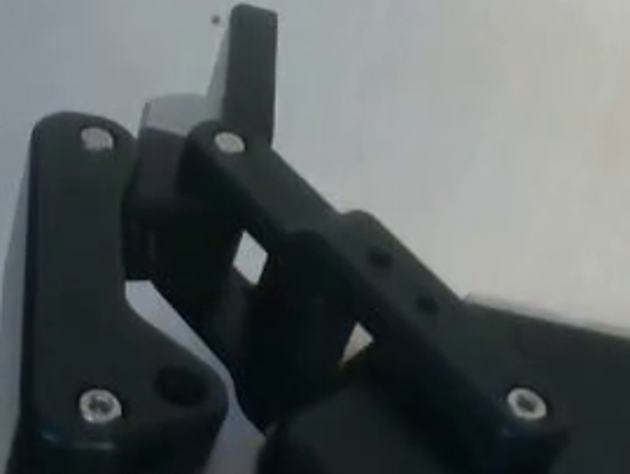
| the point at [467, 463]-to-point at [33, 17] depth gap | 23.3cm |
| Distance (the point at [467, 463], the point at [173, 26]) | 25.3cm |
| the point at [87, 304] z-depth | 15.2cm |
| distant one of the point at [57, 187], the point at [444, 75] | the point at [444, 75] |
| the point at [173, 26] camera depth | 37.4cm |
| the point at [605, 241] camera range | 42.2cm |
